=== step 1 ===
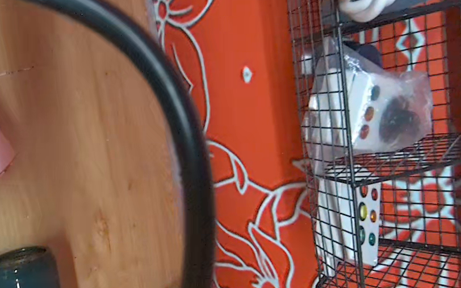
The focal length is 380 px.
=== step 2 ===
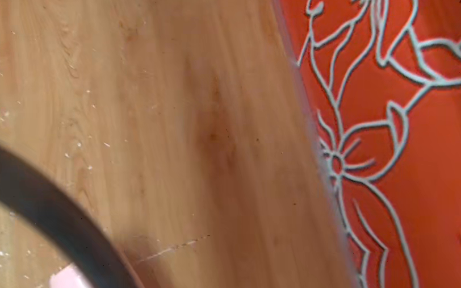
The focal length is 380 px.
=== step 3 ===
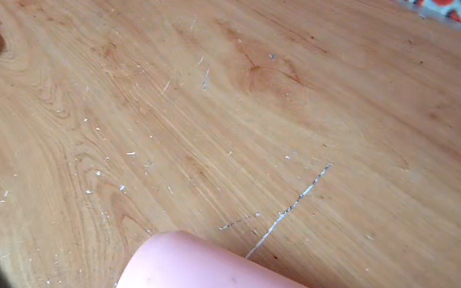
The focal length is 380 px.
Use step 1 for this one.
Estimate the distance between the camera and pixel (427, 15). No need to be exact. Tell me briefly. The photo places pixel (427, 15) at a depth of 17 inches.
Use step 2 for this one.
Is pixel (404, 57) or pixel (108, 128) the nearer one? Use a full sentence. From the camera's viewpoint, the closer of pixel (404, 57) and pixel (108, 128) is pixel (108, 128).
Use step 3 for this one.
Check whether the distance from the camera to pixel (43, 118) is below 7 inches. no
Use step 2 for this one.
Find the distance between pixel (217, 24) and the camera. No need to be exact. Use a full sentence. The estimated depth of pixel (217, 24) from the camera is 22 inches.
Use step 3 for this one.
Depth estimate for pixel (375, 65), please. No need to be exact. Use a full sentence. From where the picture was taken, pixel (375, 65) is about 15 inches away.
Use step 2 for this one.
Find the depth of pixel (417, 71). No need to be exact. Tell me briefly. In camera coordinates, pixel (417, 71) has a depth of 20 inches.
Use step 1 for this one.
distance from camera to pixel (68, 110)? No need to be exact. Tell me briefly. The distance from the camera to pixel (68, 110) is 16 inches.
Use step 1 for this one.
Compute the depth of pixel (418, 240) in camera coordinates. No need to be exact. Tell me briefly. Looking through the camera, pixel (418, 240) is about 18 inches away.
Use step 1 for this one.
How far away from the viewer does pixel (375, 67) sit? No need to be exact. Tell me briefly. The camera is separated from pixel (375, 67) by 16 inches.
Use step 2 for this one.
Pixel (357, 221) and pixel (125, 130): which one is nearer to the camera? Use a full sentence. Of pixel (357, 221) and pixel (125, 130), the camera is closer to pixel (125, 130).
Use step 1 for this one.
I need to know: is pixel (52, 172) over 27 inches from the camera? no
